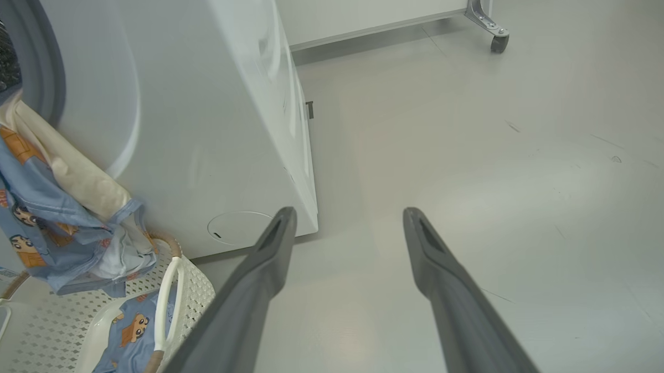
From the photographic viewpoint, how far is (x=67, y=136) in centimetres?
29.3

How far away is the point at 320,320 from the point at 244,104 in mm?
327

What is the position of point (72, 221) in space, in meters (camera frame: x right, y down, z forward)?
(-0.279, 0.037, 0.285)

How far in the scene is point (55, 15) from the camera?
218 millimetres

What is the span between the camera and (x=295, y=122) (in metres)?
0.517

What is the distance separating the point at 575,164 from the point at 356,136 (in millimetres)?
461

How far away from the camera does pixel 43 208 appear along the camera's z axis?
27.1cm

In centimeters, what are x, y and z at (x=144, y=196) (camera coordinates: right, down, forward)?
(-23.9, 1.3, 34.5)

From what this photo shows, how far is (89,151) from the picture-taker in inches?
12.18

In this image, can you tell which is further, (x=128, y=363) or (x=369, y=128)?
(x=369, y=128)

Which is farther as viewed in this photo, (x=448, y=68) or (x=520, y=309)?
(x=448, y=68)

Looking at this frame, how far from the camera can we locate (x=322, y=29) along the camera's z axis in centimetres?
88.8

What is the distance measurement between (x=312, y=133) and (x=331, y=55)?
1.459 feet

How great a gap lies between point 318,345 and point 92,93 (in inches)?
16.02

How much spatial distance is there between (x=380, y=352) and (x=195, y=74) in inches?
15.88

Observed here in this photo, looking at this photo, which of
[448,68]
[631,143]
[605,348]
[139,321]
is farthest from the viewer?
[448,68]

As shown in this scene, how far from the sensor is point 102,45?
0.777 feet

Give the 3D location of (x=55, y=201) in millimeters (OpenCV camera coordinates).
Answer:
(-289, 15, 277)

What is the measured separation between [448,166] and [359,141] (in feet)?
0.719

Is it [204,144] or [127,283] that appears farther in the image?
[127,283]

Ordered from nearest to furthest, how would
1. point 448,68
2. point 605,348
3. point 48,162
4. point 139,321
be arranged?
point 48,162 < point 605,348 < point 139,321 < point 448,68

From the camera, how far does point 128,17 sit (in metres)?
0.213

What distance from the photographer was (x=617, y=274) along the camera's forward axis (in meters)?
0.369
